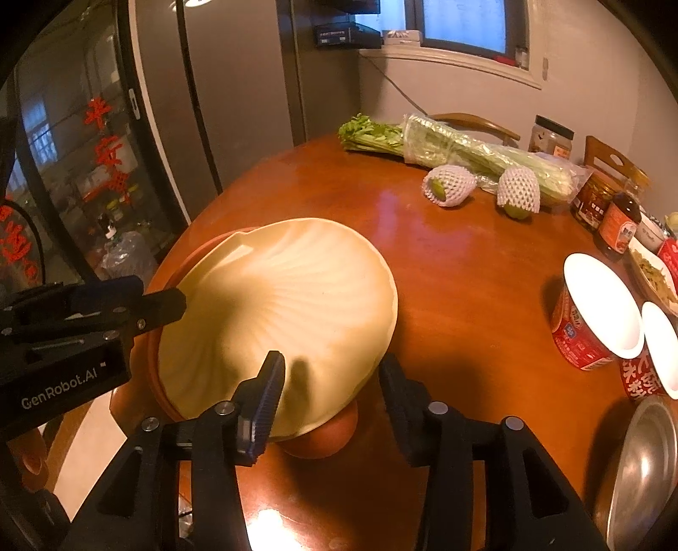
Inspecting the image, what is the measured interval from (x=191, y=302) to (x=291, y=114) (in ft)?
2.645

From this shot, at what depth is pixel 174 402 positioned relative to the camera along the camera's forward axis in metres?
0.116

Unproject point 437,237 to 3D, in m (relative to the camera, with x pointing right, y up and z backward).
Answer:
(0.107, 0.054, -0.255)

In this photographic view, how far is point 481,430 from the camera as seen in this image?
6.6 centimetres

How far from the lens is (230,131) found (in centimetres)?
84.0

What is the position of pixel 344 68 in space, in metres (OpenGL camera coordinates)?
(0.043, 1.005, -0.876)

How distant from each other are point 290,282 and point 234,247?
5.4 cm

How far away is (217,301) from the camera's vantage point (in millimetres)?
169

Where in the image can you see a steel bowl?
[639, 462]

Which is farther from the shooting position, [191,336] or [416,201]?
[416,201]

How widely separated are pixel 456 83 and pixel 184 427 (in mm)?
1452

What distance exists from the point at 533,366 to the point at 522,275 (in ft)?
0.336

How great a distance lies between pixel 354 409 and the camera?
0.398ft

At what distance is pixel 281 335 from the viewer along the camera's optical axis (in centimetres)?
15.1

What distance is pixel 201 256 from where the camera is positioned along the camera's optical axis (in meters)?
0.179

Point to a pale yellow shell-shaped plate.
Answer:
[279, 305]

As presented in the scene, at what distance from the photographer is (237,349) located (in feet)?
0.491

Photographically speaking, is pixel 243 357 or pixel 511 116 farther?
pixel 511 116

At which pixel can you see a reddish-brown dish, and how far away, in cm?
(321, 436), 10.6 cm

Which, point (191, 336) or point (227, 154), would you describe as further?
point (227, 154)
